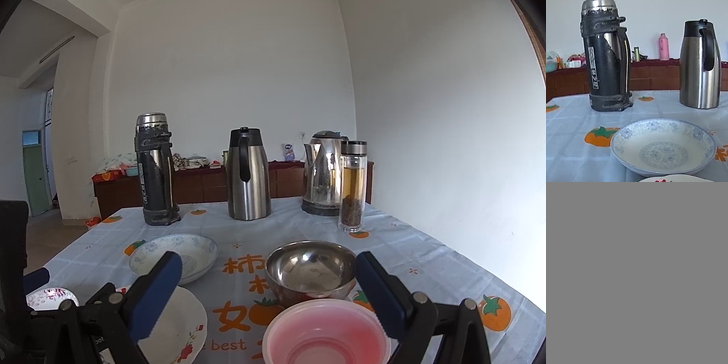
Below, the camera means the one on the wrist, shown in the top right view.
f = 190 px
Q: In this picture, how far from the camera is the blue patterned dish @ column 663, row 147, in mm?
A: The blue patterned dish @ column 663, row 147 is at a depth of 320 mm.
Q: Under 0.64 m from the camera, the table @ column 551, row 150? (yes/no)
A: Yes.
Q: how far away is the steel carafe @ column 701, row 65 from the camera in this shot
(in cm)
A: From where the picture was taken, the steel carafe @ column 701, row 65 is about 50.6 cm away.
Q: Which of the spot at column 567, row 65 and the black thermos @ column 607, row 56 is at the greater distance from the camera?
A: Of the spot at column 567, row 65 and the black thermos @ column 607, row 56, the one sitting further away is the spot at column 567, row 65.
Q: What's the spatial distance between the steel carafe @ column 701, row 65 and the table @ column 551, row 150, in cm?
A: As the crow flies, the steel carafe @ column 701, row 65 to the table @ column 551, row 150 is 43.8 cm.
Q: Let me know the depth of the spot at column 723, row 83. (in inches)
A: The spot at column 723, row 83 appears at a camera distance of 86.8 in.
